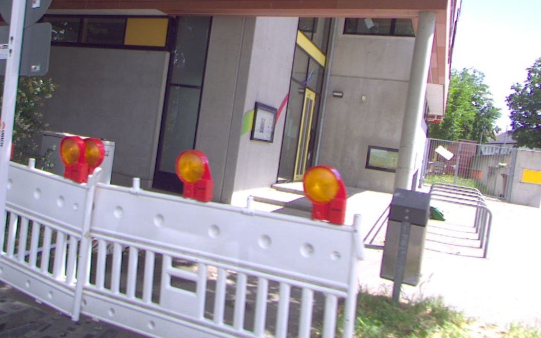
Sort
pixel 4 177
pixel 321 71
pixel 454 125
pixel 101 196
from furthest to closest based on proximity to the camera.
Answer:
pixel 454 125 > pixel 321 71 > pixel 101 196 > pixel 4 177

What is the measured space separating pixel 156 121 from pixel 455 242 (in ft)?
19.9

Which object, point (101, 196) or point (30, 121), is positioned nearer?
point (101, 196)

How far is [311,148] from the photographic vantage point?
53.4 feet

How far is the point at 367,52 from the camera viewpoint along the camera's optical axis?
1580cm

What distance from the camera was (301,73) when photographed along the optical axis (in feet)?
53.8

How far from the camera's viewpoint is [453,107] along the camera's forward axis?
3607cm

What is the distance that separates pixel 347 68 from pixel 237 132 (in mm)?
7047

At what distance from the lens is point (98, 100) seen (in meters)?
11.1

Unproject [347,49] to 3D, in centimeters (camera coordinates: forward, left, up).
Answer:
(1599, -231, 355)

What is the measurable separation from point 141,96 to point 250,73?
247cm

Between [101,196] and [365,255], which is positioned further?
[365,255]

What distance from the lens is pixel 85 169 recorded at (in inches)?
131

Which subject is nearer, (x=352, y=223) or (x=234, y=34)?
(x=352, y=223)

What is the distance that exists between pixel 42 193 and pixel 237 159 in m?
6.61

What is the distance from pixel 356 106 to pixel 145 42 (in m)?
7.49

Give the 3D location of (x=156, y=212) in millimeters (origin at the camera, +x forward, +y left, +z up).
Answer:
(8648, 1970, -726)

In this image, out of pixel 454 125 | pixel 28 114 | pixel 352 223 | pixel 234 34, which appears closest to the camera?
pixel 352 223

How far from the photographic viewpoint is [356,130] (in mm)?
15931

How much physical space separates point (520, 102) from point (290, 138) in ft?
203

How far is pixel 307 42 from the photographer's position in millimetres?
13656

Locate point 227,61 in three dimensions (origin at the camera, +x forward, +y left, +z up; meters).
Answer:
(10.08, 0.87, 2.08)

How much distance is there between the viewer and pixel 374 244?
8.39 metres
